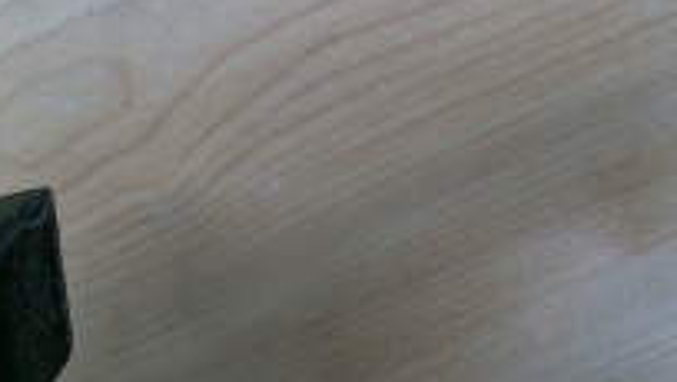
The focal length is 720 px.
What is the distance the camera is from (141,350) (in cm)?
11.9

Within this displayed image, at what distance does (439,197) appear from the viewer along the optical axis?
0.112 m

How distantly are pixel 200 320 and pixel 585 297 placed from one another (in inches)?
2.45

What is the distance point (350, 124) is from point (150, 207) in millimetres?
34

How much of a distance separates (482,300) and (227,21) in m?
0.059

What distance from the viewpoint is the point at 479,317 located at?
0.380ft

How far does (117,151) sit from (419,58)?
0.049 metres

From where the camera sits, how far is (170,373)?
12.0 cm

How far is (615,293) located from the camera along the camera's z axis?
0.374 feet

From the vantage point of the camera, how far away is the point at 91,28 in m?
0.109

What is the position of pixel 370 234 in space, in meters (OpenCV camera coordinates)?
(0.005, 0.007, 0.114)

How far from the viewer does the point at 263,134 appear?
0.111 meters

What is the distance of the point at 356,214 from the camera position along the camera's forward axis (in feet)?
0.371

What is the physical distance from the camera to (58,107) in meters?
0.112

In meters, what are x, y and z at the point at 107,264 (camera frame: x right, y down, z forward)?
(-0.037, 0.012, 0.116)

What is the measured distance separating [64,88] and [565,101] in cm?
7.6

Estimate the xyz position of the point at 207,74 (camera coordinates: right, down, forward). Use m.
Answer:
(-0.020, -0.018, 0.110)

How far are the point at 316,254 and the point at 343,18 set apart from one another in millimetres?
37
